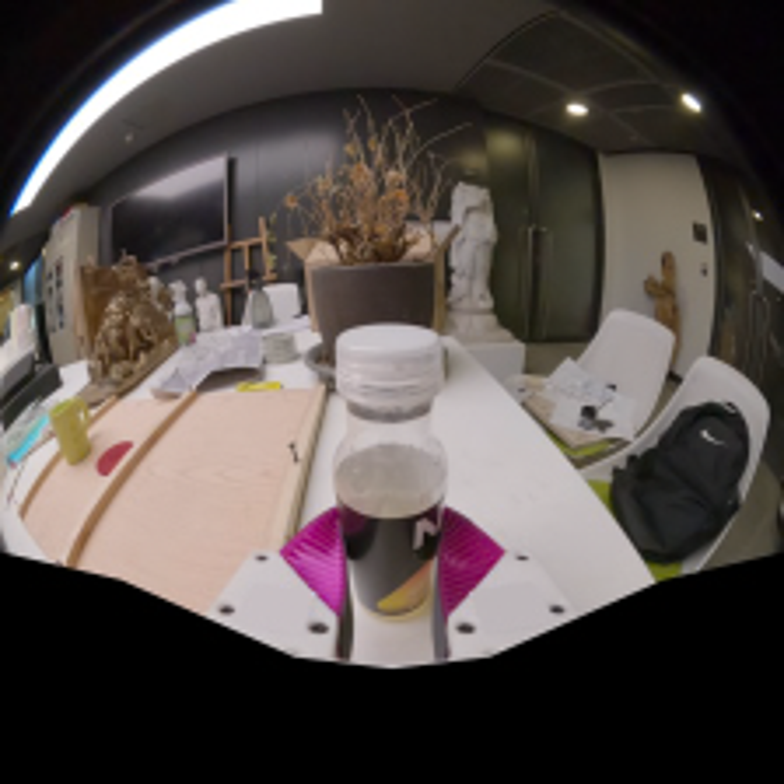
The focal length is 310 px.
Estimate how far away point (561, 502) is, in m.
0.259
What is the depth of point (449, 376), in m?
0.556
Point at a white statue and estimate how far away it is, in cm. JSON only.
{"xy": [208, 306], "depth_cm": 201.6}
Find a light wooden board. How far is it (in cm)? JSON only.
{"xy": [215, 484], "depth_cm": 29.3}
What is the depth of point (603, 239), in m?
2.728
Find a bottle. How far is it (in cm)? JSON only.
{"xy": [390, 470], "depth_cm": 9.8}
